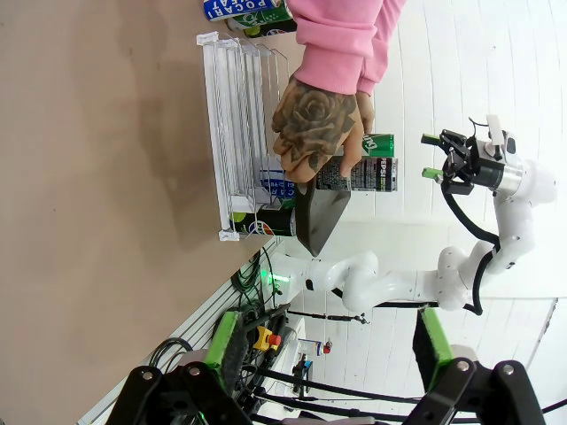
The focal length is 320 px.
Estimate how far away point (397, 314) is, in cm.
218.5
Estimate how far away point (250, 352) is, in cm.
101.5
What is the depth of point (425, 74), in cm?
171.0
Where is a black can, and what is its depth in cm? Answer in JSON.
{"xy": [268, 221], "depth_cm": 56.9}
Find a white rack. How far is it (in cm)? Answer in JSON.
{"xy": [246, 74], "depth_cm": 63.7}
